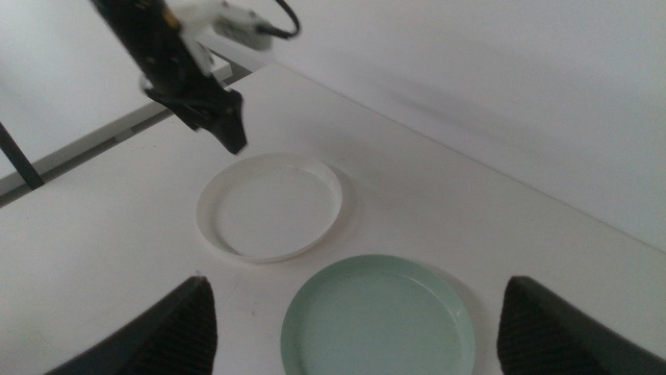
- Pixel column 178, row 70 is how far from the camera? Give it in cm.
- Roughly 44.2 cm.
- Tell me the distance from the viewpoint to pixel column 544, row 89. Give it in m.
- Roughly 0.528 m.
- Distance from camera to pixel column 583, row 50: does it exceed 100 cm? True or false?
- False.
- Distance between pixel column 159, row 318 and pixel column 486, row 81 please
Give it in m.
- Roughly 0.560 m.
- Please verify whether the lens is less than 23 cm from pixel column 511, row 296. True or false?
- True.
